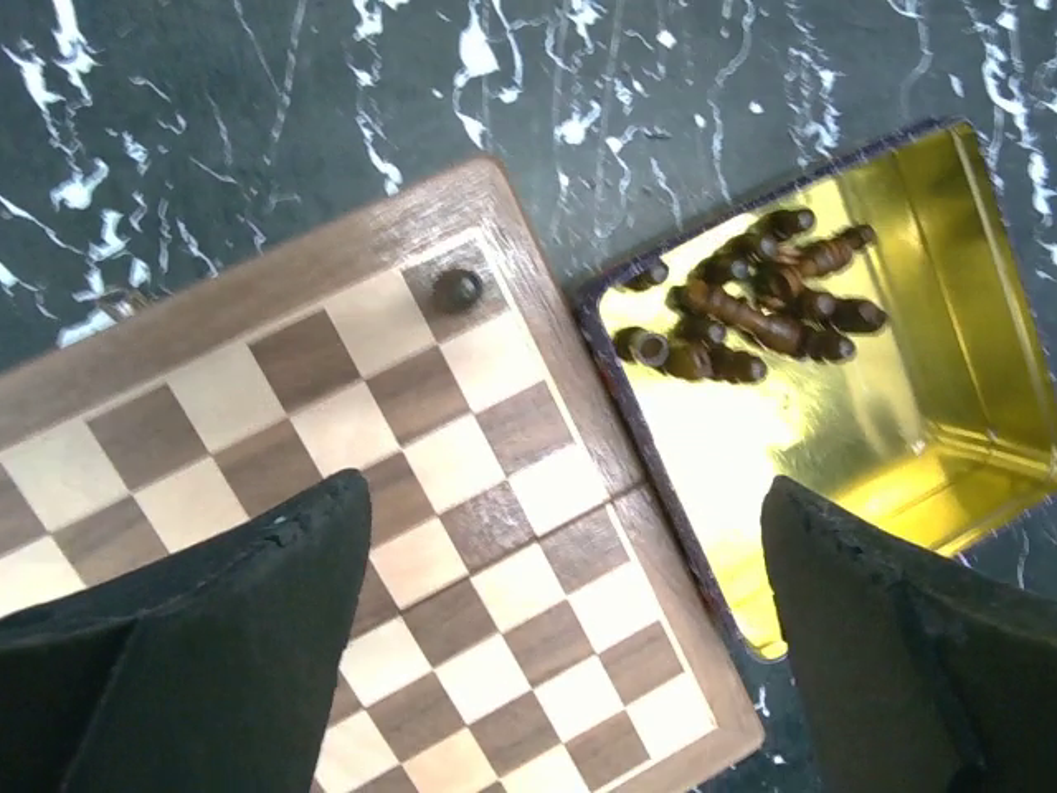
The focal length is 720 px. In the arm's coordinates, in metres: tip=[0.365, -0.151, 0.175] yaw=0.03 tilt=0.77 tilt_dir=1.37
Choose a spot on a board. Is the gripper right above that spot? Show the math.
Board: pixel (537, 669)
Going straight down, the gripper lands at: (491, 405)
Error right in the picture ~ 0.018 m
Error up in the picture ~ -0.113 m
Picture right, in the arm's axes = (cos(yaw), sin(yaw)) = (cos(0.03), sin(0.03)) = (1.000, 0.030)
Picture up, in the arm's axes = (-sin(yaw), cos(yaw)) = (-0.030, 1.000)
Move = error right * picture right + error up * picture up = 0.018 * (1.000, 0.030) + (-0.113) * (-0.030, 1.000) = (0.021, -0.112) m
Goal = tip + move = (0.365, -0.151) + (0.021, -0.112) = (0.386, -0.263) m
Distance to move = sqrt(0.021**2 + (-0.112)**2) = 0.114 m
Lined up (within 0.02 m)? 0.114 >= 0.02, so no
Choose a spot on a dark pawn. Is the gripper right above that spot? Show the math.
Dark pawn: pixel (458, 288)
Going straight down, the gripper lands at: (491, 405)
Error right in the picture ~ -0.013 m
Error up in the picture ~ 0.044 m
Picture right, in the arm's axes = (cos(yaw), sin(yaw)) = (cos(0.03), sin(0.03)) = (1.000, 0.030)
Picture up, in the arm's axes = (-sin(yaw), cos(yaw)) = (-0.030, 1.000)
Move = error right * picture right + error up * picture up = -0.013 * (1.000, 0.030) + 0.044 * (-0.030, 1.000) = (-0.014, 0.044) m
Goal = tip + move = (0.365, -0.151) + (-0.014, 0.044) = (0.351, -0.107) m
Distance to move = sqrt((-0.014)**2 + 0.044**2) = 0.046 m
Lined up (within 0.02 m)? 0.046 >= 0.02, so no
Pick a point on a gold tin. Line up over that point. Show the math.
Gold tin: pixel (915, 430)
Going straight down, the gripper lands at: (491, 405)
Error right in the picture ~ 0.207 m
Error up in the picture ~ -0.020 m
Picture right, in the arm's axes = (cos(yaw), sin(yaw)) = (cos(0.03), sin(0.03)) = (1.000, 0.030)
Picture up, in the arm's axes = (-sin(yaw), cos(yaw)) = (-0.030, 1.000)
Move = error right * picture right + error up * picture up = 0.207 * (1.000, 0.030) + (-0.020) * (-0.030, 1.000) = (0.208, -0.014) m
Goal = tip + move = (0.365, -0.151) + (0.208, -0.014) = (0.573, -0.165) m
Distance to move = sqrt(0.208**2 + (-0.014)**2) = 0.208 m
Lined up before moving (within 0.02 m)? 0.208 >= 0.02, so no
